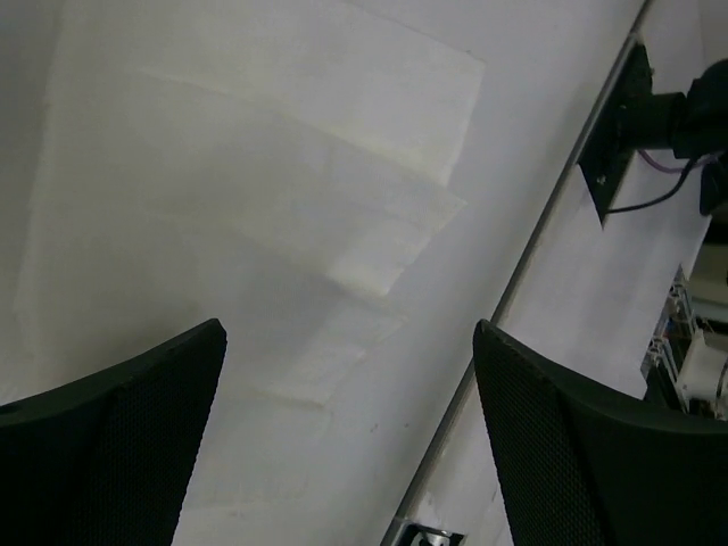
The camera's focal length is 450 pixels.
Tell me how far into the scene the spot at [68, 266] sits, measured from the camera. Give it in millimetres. 197 millimetres
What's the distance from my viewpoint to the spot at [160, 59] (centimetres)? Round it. 21 centimetres
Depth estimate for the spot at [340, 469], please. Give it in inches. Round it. 13 inches
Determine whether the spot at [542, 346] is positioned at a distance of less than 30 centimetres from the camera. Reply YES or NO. NO
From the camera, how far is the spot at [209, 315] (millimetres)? 245 millimetres
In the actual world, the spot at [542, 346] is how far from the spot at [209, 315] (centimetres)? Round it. 40 centimetres
